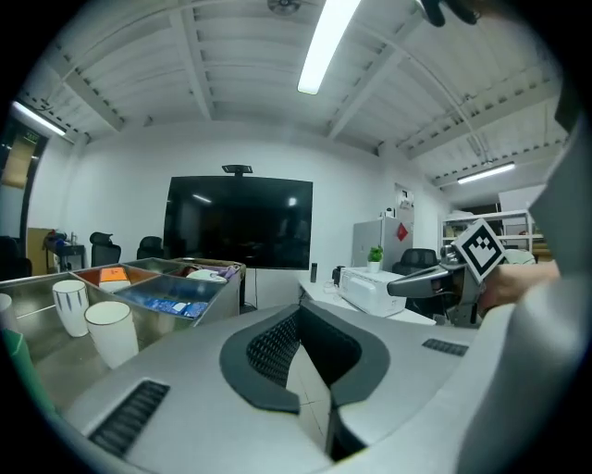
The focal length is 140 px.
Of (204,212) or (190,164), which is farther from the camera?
(190,164)

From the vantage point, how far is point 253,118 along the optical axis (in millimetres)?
1469

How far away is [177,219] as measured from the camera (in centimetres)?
89.7

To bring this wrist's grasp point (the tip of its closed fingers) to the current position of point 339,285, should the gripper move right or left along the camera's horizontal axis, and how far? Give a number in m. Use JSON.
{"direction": "right", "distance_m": 0.346}

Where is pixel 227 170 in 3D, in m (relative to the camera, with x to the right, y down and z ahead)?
(-0.605, -0.551, 1.059)

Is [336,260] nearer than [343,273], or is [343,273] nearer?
[343,273]

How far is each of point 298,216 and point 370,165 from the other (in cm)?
169.4

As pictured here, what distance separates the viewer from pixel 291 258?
1.025 metres

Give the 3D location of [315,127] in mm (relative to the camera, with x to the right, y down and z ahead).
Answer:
(254, -1528, 1682)

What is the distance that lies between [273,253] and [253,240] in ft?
0.558

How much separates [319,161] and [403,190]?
1.351m

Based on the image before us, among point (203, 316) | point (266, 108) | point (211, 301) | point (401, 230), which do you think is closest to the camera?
point (203, 316)

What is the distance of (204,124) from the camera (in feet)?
4.297

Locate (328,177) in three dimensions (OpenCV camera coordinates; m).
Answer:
(0.399, -0.748, 1.705)

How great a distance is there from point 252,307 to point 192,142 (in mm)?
1988

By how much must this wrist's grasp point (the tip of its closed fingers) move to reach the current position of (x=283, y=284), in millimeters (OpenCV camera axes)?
(-170, 505, 1407)

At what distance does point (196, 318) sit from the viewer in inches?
6.68

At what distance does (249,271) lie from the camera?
144.5 centimetres

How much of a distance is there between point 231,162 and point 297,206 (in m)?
1.050

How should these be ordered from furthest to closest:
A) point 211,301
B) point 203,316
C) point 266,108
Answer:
point 266,108 > point 211,301 > point 203,316

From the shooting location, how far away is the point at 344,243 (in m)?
1.731

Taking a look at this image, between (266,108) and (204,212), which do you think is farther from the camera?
(266,108)

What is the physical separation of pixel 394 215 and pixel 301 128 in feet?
5.729

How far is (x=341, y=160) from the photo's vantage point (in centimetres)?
176.4

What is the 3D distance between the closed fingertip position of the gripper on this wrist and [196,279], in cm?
40.9

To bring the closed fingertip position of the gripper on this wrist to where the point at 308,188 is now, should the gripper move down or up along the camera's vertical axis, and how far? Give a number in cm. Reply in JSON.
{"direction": "up", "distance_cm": 41.7}

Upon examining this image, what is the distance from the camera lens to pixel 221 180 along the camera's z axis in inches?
37.51
